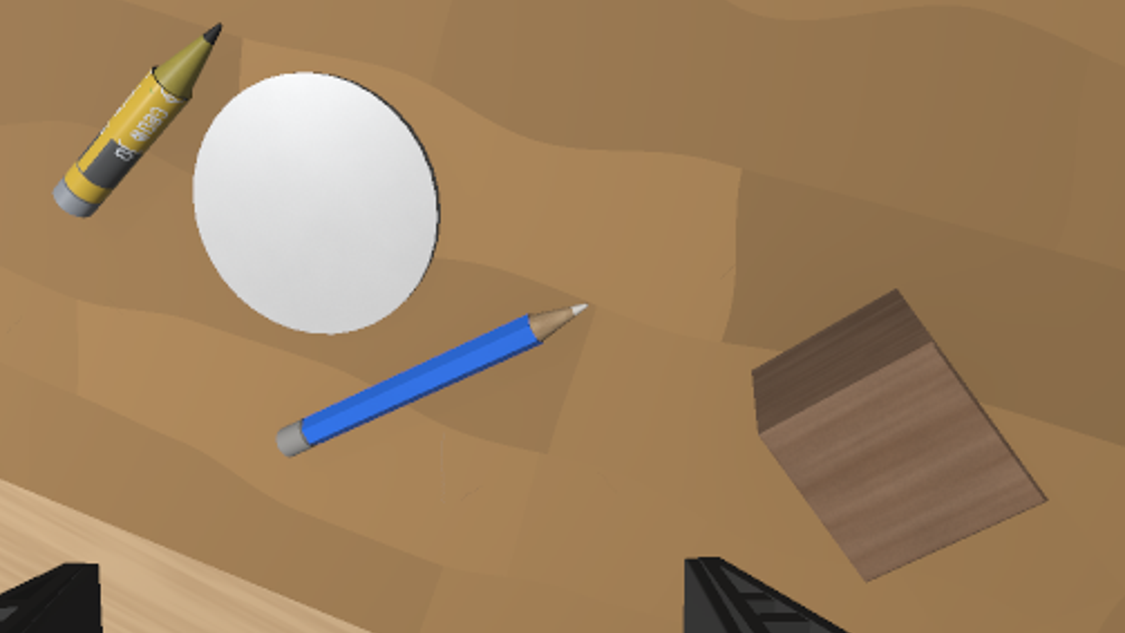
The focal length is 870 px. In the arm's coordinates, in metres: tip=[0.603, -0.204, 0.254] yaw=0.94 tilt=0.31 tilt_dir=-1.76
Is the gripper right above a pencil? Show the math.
Pencil: at (423, 379)
Going straight down, the gripper lands at: (574, 288)
Gap right in the image: about -0.048 m
Gap up in the image: about -0.031 m
Image right, in the arm's axes = (cos(yaw), sin(yaw)) = (cos(0.94), sin(0.94)) = (0.590, 0.808)
Image up, in the arm's axes = (-sin(yaw), cos(yaw)) = (-0.808, 0.590)
Move = gap right * image right + gap up * image up = -0.048 * (0.590, 0.808) + (-0.031) * (-0.808, 0.590) = (-0.003, -0.057) m
New position = tip + move = (0.603, -0.204) + (-0.003, -0.057) = (0.600, -0.261) m
Distance to move = sqrt((-0.003)^2 + (-0.057)^2) = 0.057 m
Lined up (within 0.02 m)? 0.057 >= 0.02, so no
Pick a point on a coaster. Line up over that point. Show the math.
Coaster: at (316, 202)
Going straight down, the gripper lands at: (574, 288)
Gap right in the image: about -0.086 m
Gap up in the image: about 0.025 m
Image right, in the arm's axes = (cos(yaw), sin(yaw)) = (cos(0.94), sin(0.94)) = (0.590, 0.808)
Image up, in the arm's axes = (-sin(yaw), cos(yaw)) = (-0.808, 0.590)
Move = gap right * image right + gap up * image up = -0.086 * (0.590, 0.808) + 0.025 * (-0.808, 0.590) = (-0.071, -0.055) m
New position = tip + move = (0.603, -0.204) + (-0.071, -0.055) = (0.532, -0.259) m
Distance to move = sqrt((-0.071)^2 + (-0.055)^2) = 0.090 m
Lined up already (within 0.02 m)? 0.090 >= 0.02, so no
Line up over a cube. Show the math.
Cube: at (886, 439)
Going straight down, the gripper lands at: (574, 288)
Gap right in the image: about 0.084 m
Gap up in the image: about -0.019 m
Image right, in the arm's axes = (cos(yaw), sin(yaw)) = (cos(0.94), sin(0.94)) = (0.590, 0.808)
Image up, in the arm's axes = (-sin(yaw), cos(yaw)) = (-0.808, 0.590)
Move = gap right * image right + gap up * image up = 0.084 * (0.590, 0.808) + (-0.019) * (-0.808, 0.590) = (0.065, 0.057) m
New position = tip + move = (0.603, -0.204) + (0.065, 0.057) = (0.668, -0.147) m
Distance to move = sqrt(0.065^2 + 0.057^2) = 0.086 m
Lined up already (within 0.02 m)? 0.086 >= 0.02, so no
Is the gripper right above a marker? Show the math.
Marker: at (133, 128)
Going straight down, the gripper lands at: (574, 288)
Gap right in the image: about -0.146 m
Gap up in the image: about 0.048 m
Image right, in the arm's axes = (cos(yaw), sin(yaw)) = (cos(0.94), sin(0.94)) = (0.590, 0.808)
Image up, in the arm's axes = (-sin(yaw), cos(yaw)) = (-0.808, 0.590)
Move = gap right * image right + gap up * image up = -0.146 * (0.590, 0.808) + 0.048 * (-0.808, 0.590) = (-0.125, -0.090) m
New position = tip + move = (0.603, -0.204) + (-0.125, -0.090) = (0.478, -0.294) m
Distance to move = sqrt((-0.125)^2 + (-0.090)^2) = 0.154 m
Lined up (within 0.02 m)? 0.154 >= 0.02, so no
